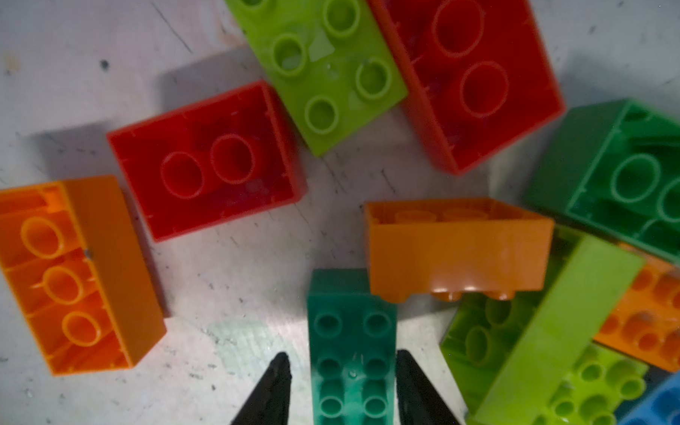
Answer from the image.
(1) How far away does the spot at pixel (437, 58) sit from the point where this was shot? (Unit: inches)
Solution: 2.7 inches.
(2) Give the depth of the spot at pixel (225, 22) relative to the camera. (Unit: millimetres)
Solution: 88 millimetres.
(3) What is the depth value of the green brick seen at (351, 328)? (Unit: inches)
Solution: 3.5 inches.
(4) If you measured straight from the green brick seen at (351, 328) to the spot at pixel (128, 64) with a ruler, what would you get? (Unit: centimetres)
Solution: 12.0 centimetres.
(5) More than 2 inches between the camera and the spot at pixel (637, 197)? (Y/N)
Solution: Y.
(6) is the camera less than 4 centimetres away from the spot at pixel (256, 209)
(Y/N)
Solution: N.
